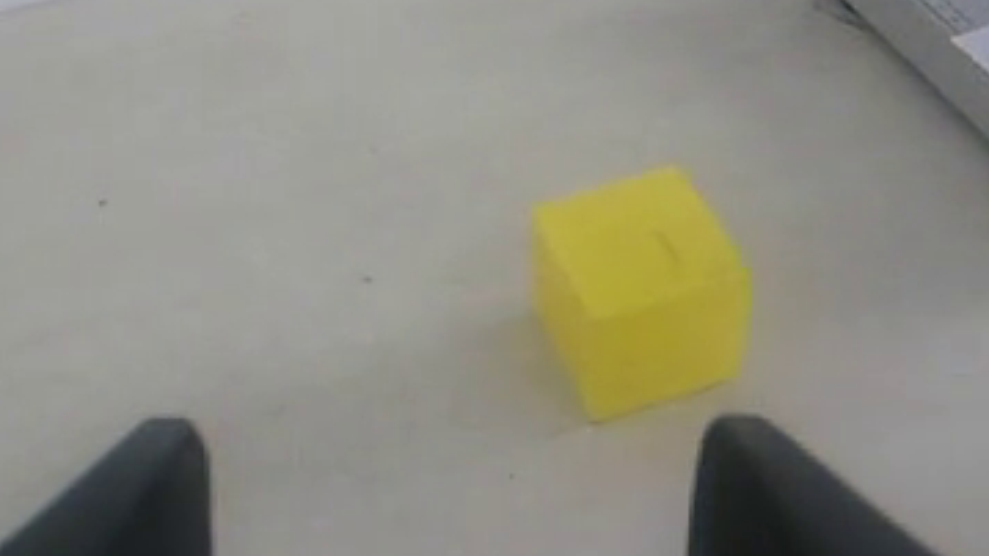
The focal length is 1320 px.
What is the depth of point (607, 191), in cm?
50.2
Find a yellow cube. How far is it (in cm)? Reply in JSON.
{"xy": [640, 273], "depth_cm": 47.1}
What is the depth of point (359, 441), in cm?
50.1
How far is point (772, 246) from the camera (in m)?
0.555
